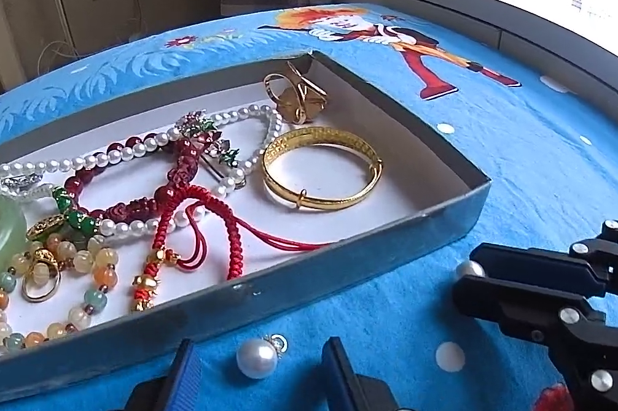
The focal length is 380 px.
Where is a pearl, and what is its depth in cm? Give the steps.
Position in the image: (257, 358)
Edge pixels: (236, 360), (278, 356)
Size in the image = √((278 - 236)² + (360 - 356)²) = 42 px
Real size ≈ 1.4 cm
Distance = focal length · real size / size in the image = 380 · 1.4 / 42 = 12.7 cm
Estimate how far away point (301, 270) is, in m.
0.124
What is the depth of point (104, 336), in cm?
11.0
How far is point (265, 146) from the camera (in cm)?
20.3
